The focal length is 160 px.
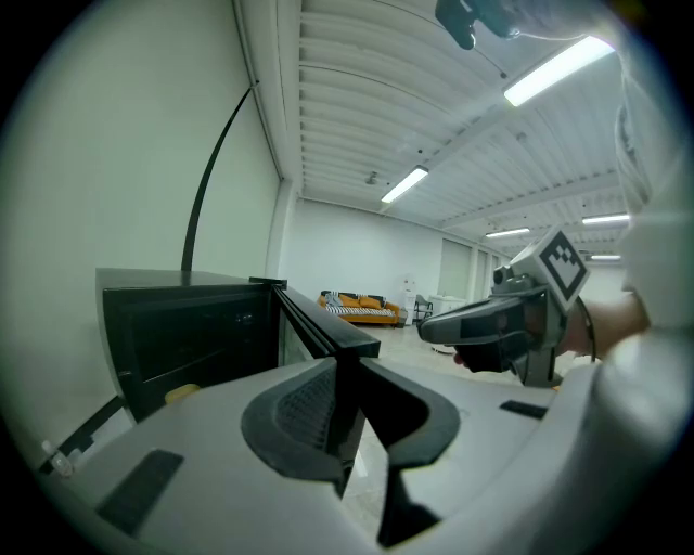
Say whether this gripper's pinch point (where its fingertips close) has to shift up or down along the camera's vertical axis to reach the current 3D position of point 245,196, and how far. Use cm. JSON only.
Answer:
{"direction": "up", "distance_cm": 88.3}

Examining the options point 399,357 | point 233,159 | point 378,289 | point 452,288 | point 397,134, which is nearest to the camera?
point 233,159

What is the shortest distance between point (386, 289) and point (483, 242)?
3.857m

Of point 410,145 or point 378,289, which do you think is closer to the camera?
point 410,145

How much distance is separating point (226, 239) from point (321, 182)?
103.83 inches

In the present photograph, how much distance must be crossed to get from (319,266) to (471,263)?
496.9 centimetres

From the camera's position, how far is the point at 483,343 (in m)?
0.119

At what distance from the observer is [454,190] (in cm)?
258.4

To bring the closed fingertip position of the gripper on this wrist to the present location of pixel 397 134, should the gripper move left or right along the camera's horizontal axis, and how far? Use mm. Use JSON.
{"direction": "right", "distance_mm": 646}

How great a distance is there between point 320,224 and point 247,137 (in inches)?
105.68

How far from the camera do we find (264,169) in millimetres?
1716

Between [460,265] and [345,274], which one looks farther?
[460,265]

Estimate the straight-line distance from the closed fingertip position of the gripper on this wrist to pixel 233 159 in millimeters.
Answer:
1652

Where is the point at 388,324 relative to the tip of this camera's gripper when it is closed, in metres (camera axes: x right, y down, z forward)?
(1.031, 1.091, 3.730)

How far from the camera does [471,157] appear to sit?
1647mm

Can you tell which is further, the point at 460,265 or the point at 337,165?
the point at 460,265

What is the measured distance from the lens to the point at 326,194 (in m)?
3.608

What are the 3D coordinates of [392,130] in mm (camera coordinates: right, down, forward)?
(571, -1835, 1592)

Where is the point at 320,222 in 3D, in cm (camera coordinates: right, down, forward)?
(-60.7, -130.9, 374.9)

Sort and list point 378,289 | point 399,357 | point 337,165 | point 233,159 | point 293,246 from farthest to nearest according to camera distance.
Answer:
point 378,289
point 293,246
point 337,165
point 399,357
point 233,159

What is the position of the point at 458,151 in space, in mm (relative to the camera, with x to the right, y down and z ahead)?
(1342, -1521, 1442)

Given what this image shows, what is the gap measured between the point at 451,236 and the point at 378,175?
11.017 feet

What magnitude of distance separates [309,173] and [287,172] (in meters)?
0.641

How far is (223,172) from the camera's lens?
0.949m

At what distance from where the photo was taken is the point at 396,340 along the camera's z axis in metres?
2.936

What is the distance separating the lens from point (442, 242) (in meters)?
4.507

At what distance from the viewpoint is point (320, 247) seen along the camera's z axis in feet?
12.399
